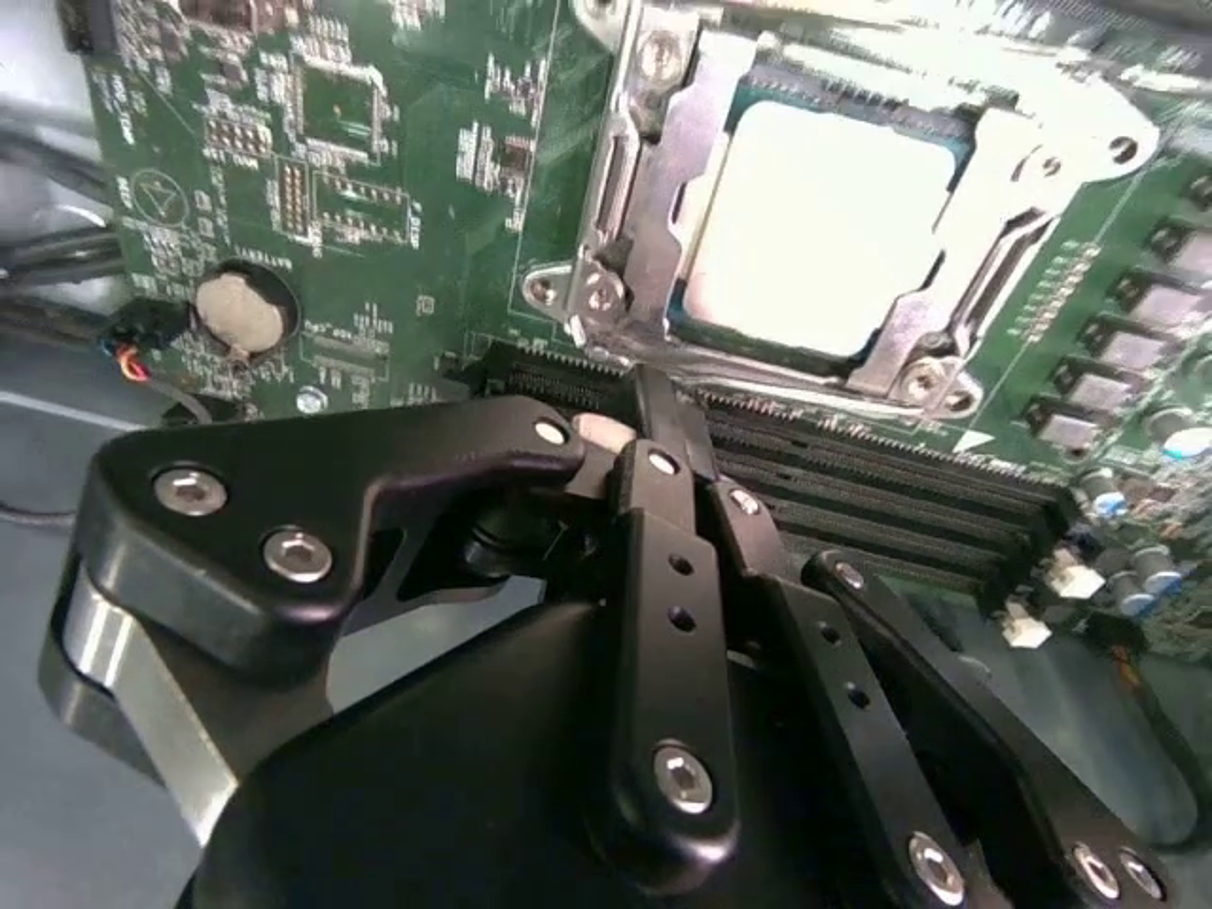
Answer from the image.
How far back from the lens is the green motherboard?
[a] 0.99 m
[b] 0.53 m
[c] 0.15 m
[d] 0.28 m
[c] 0.15 m

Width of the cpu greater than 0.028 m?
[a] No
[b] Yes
[b] Yes

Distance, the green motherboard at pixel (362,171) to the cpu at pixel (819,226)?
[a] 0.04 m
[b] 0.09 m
[b] 0.09 m

